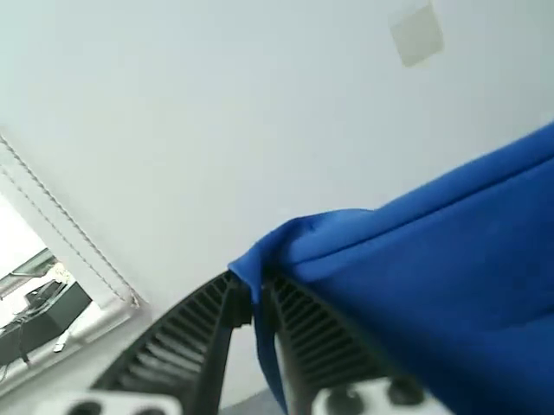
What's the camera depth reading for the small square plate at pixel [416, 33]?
21.5 in
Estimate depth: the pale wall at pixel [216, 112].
22.9 in
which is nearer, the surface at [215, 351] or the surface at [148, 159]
the surface at [215, 351]
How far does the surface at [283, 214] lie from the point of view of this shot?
24.7 in
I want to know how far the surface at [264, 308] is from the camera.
4.9 in
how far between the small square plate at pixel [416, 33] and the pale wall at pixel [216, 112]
12.0 in
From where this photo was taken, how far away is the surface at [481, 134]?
23.1 in
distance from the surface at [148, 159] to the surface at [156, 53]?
6.1 in
